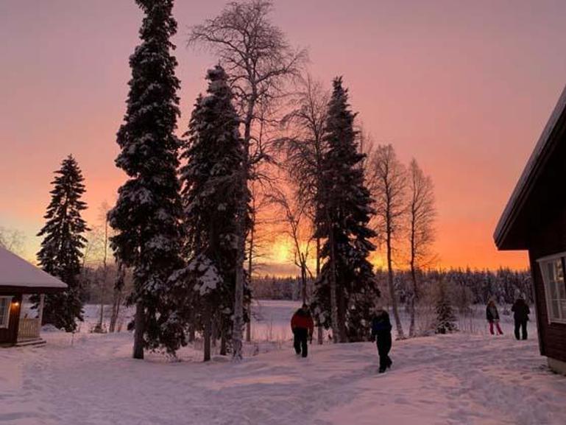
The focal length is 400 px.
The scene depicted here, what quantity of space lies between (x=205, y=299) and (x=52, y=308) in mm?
21497

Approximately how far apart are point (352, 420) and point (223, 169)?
48.1 ft

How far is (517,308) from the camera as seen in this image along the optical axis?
61.9 ft

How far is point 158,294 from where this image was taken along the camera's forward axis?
64.1ft

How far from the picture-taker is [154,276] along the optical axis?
19881 millimetres

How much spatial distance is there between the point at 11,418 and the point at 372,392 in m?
7.62

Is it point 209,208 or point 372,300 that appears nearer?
point 209,208

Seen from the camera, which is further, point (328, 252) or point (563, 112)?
point (328, 252)

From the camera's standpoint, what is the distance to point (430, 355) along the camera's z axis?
48.7ft

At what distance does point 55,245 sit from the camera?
35.9 metres

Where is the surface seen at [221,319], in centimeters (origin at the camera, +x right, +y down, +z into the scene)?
(-331, 579, 2191)

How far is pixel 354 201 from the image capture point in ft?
78.4

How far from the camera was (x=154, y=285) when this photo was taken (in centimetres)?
1951

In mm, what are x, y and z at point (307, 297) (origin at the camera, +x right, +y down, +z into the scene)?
(2319, 8073, 38529)

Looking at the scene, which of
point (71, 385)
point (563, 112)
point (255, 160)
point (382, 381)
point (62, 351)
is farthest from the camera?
point (62, 351)

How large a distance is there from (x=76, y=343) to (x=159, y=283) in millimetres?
10185

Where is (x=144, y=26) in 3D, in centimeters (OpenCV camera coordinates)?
(-739, -991, 2158)

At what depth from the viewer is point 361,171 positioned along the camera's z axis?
2417 cm

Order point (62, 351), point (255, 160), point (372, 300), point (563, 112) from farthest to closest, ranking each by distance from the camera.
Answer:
point (372, 300) → point (62, 351) → point (255, 160) → point (563, 112)

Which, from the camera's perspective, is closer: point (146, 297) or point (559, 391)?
point (559, 391)

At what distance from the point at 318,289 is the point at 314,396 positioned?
15018 millimetres

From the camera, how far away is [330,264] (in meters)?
23.8

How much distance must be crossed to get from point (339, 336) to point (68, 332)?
23373 millimetres
